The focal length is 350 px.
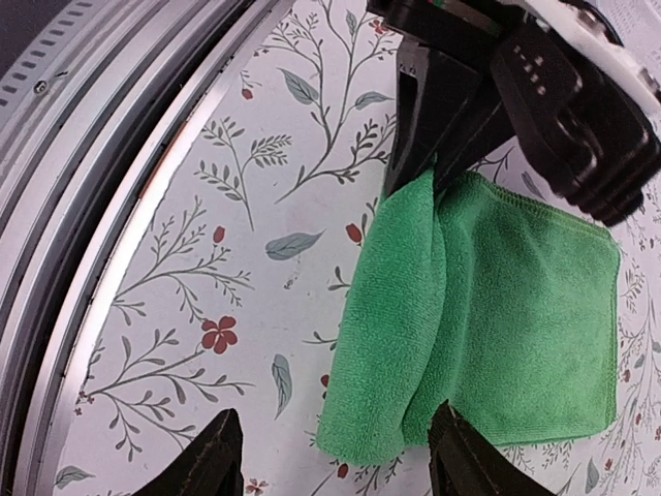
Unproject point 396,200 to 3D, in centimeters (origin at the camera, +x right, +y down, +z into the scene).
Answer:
(2.9, -2.0, 15.5)

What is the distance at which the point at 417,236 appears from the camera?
14.6cm

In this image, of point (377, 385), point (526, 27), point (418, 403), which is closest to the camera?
point (526, 27)

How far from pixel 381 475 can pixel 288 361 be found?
0.081m

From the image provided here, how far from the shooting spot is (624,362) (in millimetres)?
214

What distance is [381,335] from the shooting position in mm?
132

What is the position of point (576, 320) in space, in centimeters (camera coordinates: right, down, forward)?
(16.5, 5.1, 19.4)

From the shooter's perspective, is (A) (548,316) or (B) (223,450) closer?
(B) (223,450)

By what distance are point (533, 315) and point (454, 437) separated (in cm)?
14.4

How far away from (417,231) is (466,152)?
41mm

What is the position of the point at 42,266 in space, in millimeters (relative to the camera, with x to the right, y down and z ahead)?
(-155, 11, 144)

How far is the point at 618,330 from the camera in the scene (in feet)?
0.702

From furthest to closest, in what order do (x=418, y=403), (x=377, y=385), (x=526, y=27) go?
(x=418, y=403)
(x=377, y=385)
(x=526, y=27)

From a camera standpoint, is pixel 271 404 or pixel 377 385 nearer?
pixel 377 385

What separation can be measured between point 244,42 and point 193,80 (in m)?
0.043

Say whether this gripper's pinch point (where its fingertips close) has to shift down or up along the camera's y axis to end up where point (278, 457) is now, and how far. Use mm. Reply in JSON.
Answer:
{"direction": "down", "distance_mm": 52}

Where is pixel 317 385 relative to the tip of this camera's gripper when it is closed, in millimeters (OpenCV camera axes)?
(-8, 17, 70)

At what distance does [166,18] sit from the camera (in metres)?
0.194

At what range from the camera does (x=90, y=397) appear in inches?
5.36

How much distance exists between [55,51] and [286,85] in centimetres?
17.4

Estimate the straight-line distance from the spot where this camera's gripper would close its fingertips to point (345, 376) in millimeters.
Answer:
38

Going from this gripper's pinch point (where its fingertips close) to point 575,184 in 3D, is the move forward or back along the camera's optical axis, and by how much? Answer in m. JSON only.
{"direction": "back", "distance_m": 0.038}

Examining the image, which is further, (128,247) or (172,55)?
(172,55)

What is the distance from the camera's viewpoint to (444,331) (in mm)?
161

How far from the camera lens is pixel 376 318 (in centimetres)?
13.6

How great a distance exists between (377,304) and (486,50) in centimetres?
10.6

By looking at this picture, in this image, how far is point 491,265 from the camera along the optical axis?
0.186m
